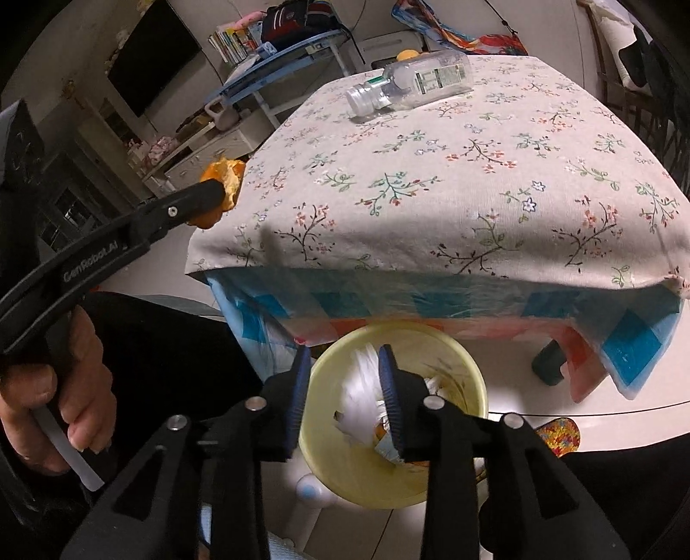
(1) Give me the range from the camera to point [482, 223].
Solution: 13.5 cm
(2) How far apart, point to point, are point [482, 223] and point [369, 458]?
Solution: 42.5 cm
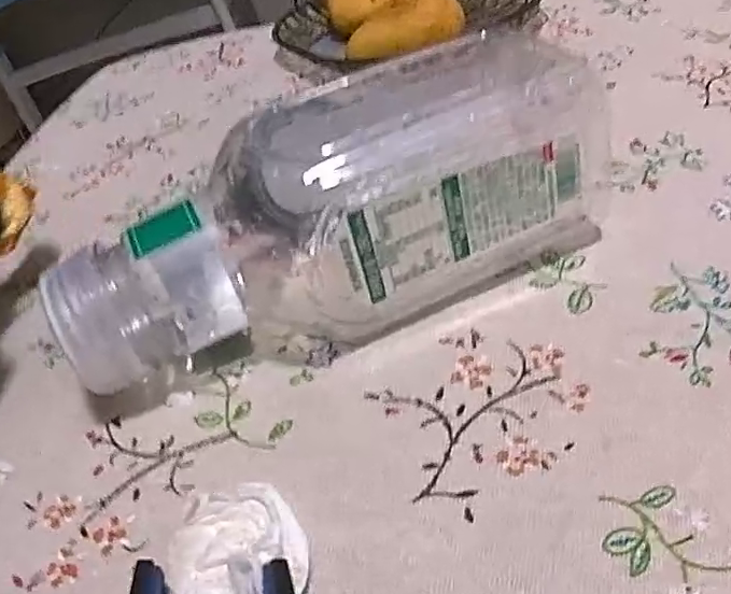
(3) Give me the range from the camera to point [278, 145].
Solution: 16.4 cm
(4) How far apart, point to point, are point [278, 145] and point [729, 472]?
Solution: 13.1 cm
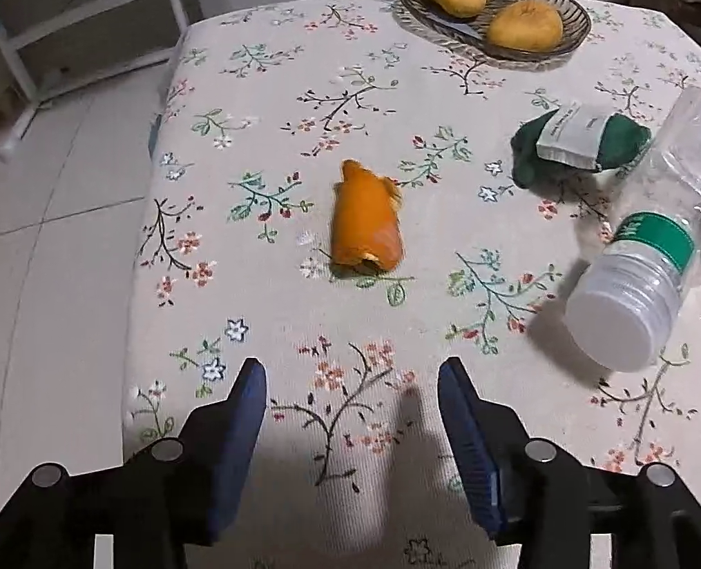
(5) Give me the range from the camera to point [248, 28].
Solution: 27.3 cm
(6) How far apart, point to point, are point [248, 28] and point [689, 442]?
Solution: 36.8 cm
